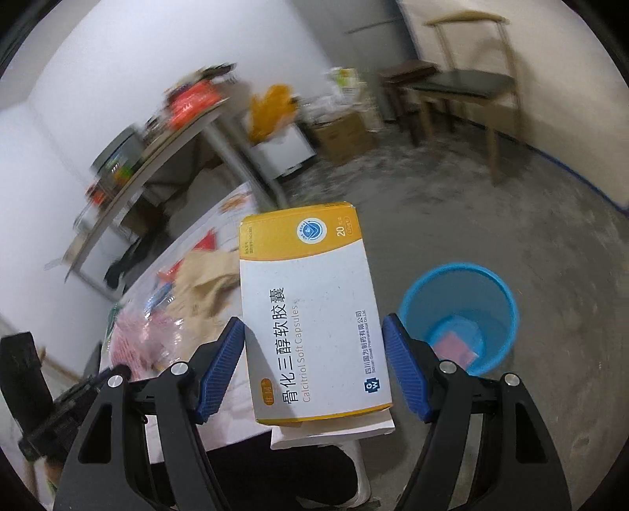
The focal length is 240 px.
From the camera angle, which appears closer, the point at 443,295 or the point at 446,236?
the point at 443,295

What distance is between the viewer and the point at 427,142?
1.164 metres

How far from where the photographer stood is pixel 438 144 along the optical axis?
43.64 inches

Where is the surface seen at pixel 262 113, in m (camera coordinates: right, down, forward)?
(-0.348, -1.058, 1.489)

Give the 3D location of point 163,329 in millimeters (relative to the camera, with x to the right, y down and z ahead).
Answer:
(-222, 104, 305)

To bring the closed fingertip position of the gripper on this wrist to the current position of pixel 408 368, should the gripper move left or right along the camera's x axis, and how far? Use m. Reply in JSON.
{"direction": "right", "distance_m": 0.036}

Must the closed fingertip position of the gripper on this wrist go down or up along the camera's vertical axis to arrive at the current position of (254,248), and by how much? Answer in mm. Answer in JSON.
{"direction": "up", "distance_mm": 43}

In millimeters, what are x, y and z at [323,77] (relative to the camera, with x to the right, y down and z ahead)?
(108, -1586, 1662)

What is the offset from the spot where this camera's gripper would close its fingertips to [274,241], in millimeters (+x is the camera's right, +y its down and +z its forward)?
(-22, -47, 4)

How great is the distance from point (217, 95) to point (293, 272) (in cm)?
113.1

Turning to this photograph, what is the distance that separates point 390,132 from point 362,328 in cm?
166.2

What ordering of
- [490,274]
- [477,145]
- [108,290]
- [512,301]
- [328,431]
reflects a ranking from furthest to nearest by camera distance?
[108,290], [477,145], [490,274], [512,301], [328,431]

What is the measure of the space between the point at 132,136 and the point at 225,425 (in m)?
1.047

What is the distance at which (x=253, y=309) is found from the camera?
0.394 feet

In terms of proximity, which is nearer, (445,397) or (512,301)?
(445,397)

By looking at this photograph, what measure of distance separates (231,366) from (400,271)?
77.1 cm

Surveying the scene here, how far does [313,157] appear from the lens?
170.9 centimetres

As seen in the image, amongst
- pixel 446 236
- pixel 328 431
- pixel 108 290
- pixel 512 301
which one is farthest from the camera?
pixel 108 290

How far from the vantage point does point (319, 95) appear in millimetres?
1766

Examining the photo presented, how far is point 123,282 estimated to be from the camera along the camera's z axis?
3.655ft

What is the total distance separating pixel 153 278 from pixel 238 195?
336 mm

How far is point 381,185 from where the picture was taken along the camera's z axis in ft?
3.678

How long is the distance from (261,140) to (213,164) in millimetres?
385

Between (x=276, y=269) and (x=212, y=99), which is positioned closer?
(x=276, y=269)

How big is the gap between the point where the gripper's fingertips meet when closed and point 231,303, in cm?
23.1

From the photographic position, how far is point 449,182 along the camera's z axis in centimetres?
90.8

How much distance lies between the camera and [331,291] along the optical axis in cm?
12.1
